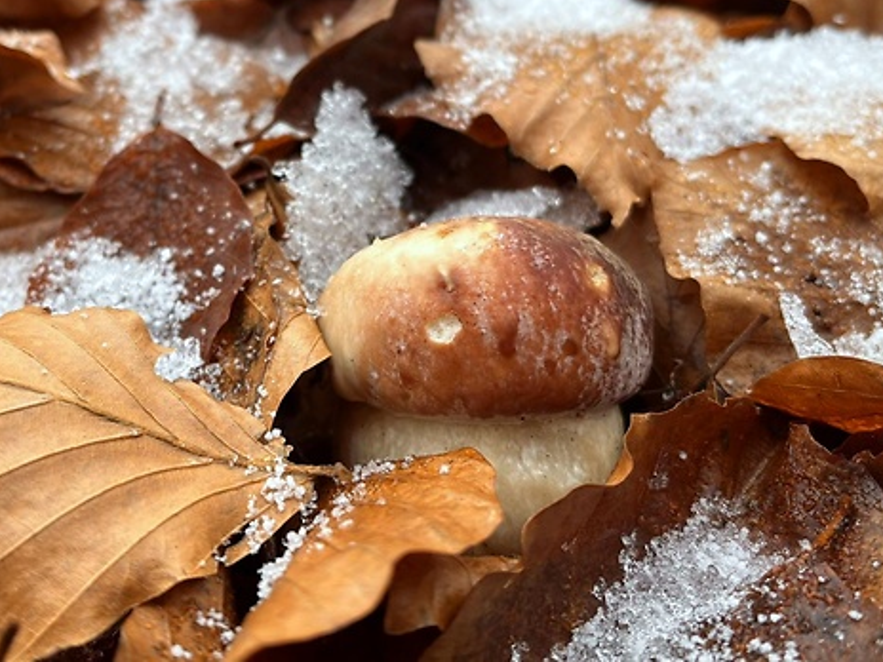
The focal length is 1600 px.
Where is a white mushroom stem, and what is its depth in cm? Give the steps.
Location: (505, 446)
Opposite edges: (337, 434), (611, 465)
Size in the image = sqrt((611 - 337)^2 + (465 - 434)^2) = 276 px
Real size ≈ 3.8 cm
Depth = focal length * real size / size in the image = 1600 * 3.8 / 276 = 22.0 cm
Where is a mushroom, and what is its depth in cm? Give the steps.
Location: (488, 354)
Opposite edges: (320, 312), (640, 385)
Size in the image = sqrt((640 - 320)^2 + (385 - 312)^2) = 328 px
Real size ≈ 4.4 cm
Depth = focal length * real size / size in the image = 1600 * 4.4 / 328 = 21.5 cm
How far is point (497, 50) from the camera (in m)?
0.287
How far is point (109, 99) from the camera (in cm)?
28.5
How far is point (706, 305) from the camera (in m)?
0.237
